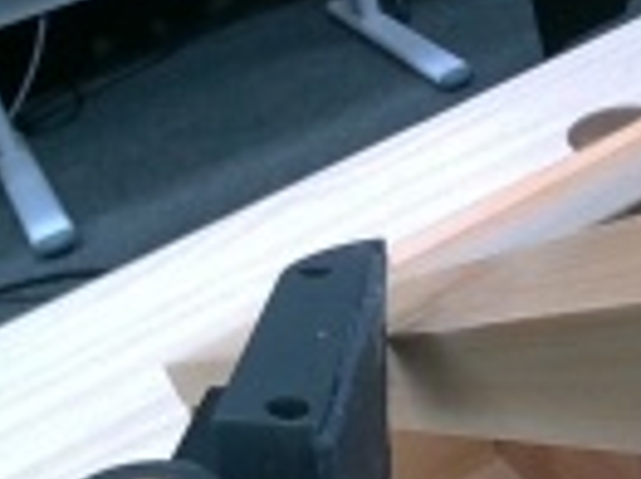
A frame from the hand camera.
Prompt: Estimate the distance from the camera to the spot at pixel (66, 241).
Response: 183 centimeters

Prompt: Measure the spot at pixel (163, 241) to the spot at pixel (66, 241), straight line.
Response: 16 centimeters

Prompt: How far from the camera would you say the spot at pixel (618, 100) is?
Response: 51 centimeters

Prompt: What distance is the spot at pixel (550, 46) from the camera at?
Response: 209 centimeters

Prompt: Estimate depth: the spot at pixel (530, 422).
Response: 10 centimeters

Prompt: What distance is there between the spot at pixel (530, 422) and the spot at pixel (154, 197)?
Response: 189 centimeters

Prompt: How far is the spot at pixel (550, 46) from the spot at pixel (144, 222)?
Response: 86 centimeters

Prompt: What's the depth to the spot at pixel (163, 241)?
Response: 182 centimeters

